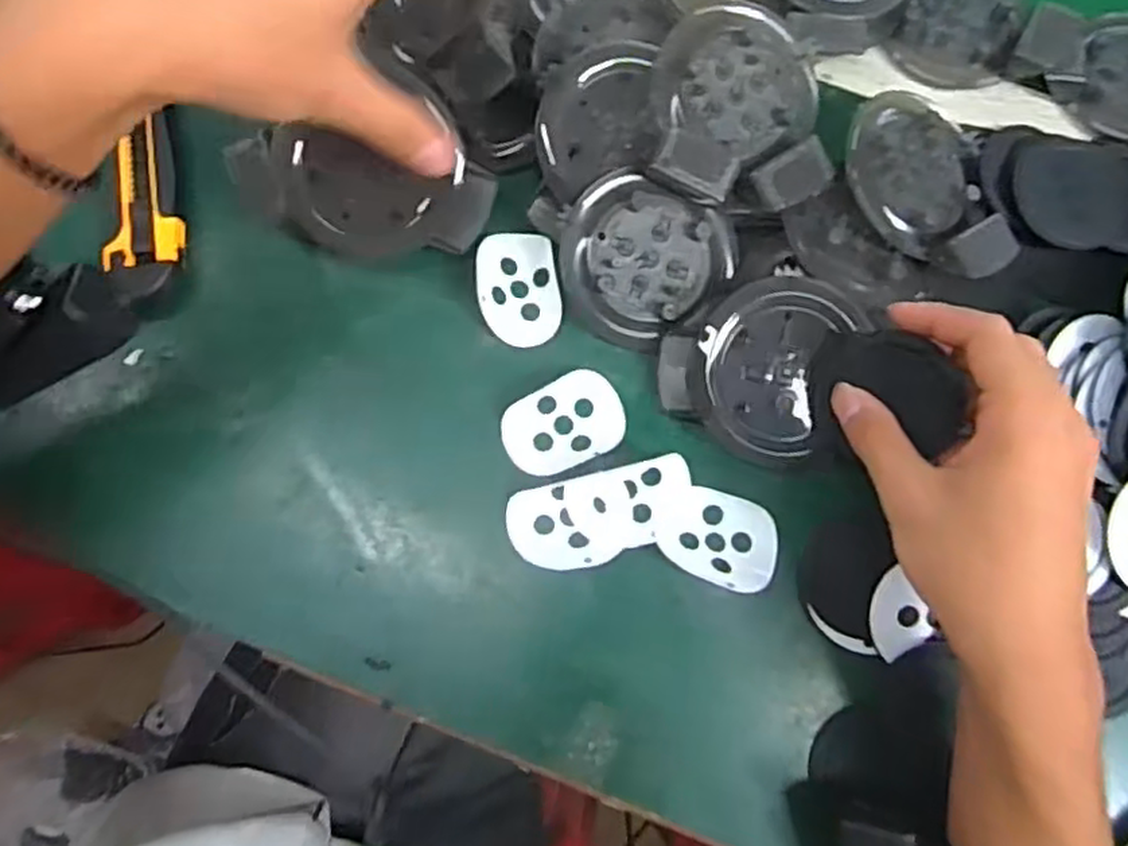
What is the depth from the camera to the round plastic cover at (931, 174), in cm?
40.5
